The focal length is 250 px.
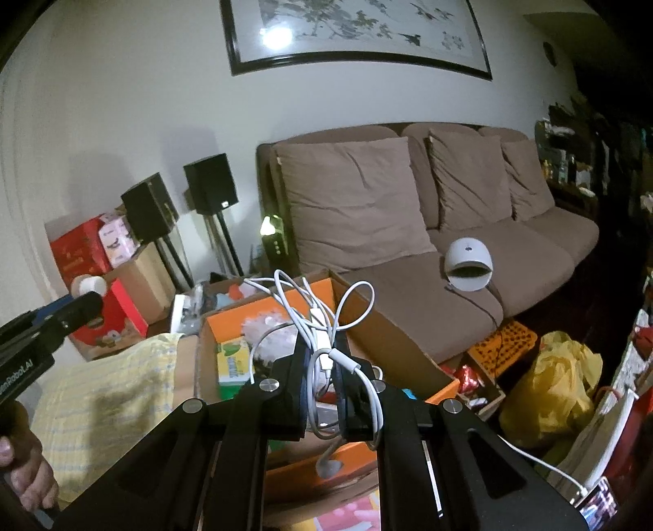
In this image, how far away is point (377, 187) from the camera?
91.4 centimetres

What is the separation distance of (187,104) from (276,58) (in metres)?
0.46

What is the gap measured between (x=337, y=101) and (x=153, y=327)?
1.29 meters

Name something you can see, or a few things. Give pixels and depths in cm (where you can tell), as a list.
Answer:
- yellow bag (551,380)
- brown carton (139,278): 73.7 cm
- yellow striped cloth (102,392)
- pink-printed pack (118,239): 70.1 cm
- tangled white charging cable (323,323)
- brown sofa (408,286): 76.4 cm

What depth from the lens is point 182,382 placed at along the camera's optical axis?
0.35 metres

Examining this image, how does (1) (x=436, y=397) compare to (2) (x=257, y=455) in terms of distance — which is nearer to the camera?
(2) (x=257, y=455)

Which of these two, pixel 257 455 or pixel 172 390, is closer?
pixel 257 455

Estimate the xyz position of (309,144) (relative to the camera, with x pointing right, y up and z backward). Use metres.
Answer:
(-0.041, 0.497, -0.900)

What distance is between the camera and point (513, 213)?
1.08 meters

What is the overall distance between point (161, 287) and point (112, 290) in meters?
0.25

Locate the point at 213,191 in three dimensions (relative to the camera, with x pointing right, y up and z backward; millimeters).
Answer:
(-412, 306, -879)

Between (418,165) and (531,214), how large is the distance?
79.8cm

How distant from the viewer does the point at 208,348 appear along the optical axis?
0.35 metres

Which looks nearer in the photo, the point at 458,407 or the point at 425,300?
the point at 458,407

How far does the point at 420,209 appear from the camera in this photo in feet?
3.38

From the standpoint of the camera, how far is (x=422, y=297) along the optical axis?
0.71 meters

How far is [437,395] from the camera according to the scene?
190mm

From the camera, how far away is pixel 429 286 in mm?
744
